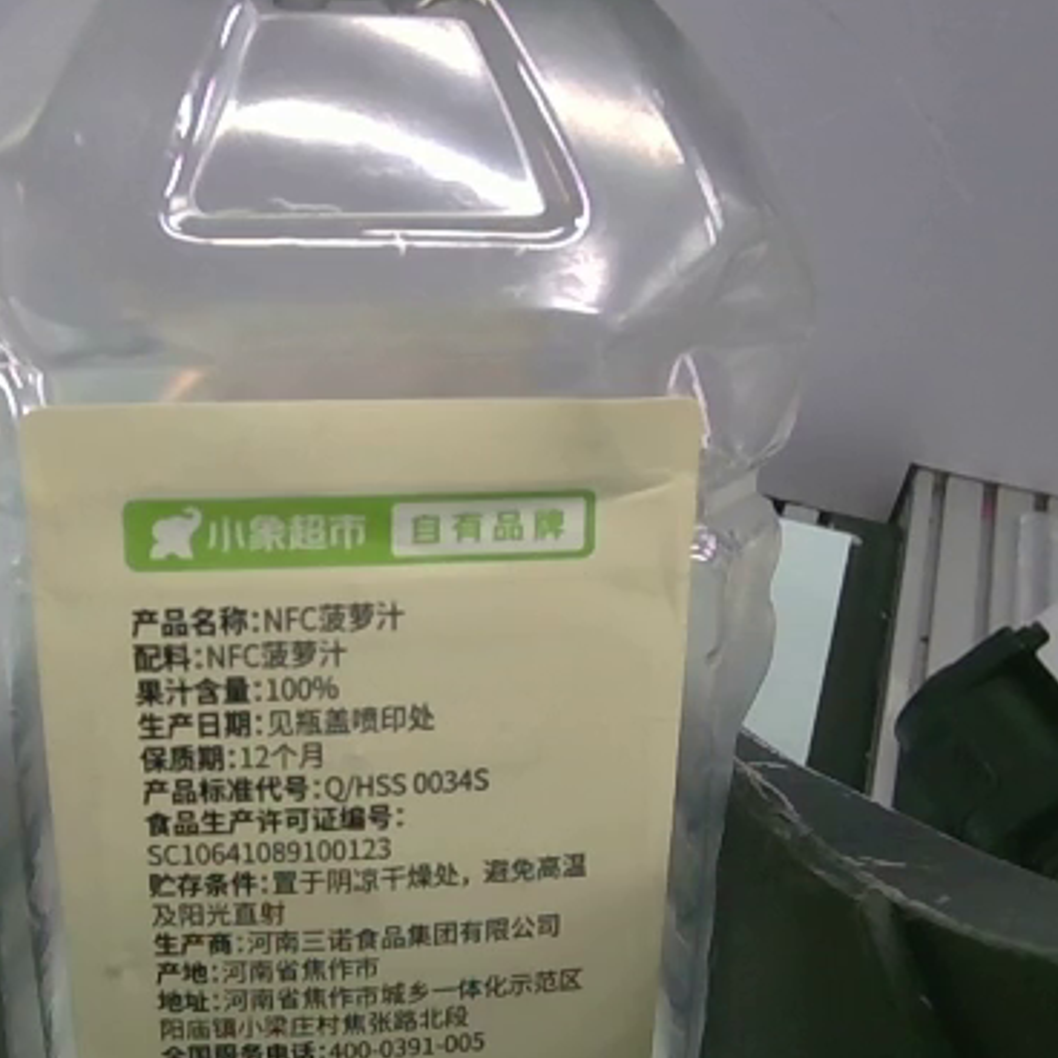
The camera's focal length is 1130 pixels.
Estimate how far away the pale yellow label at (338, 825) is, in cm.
9.6
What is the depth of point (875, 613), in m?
0.655
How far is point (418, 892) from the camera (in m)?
0.096
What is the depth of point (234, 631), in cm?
9.0
